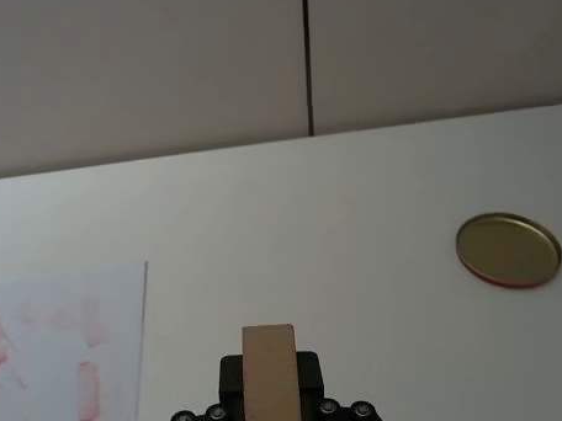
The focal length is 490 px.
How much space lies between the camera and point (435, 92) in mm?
427

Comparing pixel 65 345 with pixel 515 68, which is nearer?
pixel 65 345

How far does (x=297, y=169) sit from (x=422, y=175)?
0.326 feet

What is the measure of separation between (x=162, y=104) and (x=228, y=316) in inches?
7.64

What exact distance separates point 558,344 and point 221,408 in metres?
0.232

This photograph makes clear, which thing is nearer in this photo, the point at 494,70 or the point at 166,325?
the point at 166,325

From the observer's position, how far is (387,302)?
1.040 feet

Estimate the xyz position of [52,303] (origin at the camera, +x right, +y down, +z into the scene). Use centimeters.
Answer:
(-16.2, 6.6, 33.0)

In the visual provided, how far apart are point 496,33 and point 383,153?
12.4 centimetres

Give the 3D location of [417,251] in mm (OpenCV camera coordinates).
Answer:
(95, 29, 343)

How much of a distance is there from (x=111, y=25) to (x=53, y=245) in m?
0.172

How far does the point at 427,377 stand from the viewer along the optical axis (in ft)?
0.916

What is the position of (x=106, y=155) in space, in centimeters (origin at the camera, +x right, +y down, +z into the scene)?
(-15.8, -4.9, 43.4)

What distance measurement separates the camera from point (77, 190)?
0.410 m

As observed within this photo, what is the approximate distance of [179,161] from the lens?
42.4 cm

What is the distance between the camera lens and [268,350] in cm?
16.0

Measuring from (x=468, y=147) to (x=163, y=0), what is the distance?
0.265 metres

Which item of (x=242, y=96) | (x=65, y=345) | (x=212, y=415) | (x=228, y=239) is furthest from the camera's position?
(x=242, y=96)

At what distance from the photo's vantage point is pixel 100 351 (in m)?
0.303

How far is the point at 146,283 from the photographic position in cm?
33.8

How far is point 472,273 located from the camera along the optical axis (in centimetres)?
32.7

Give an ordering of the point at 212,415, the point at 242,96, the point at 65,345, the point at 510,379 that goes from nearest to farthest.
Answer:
1. the point at 212,415
2. the point at 510,379
3. the point at 65,345
4. the point at 242,96

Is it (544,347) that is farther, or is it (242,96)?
(242,96)
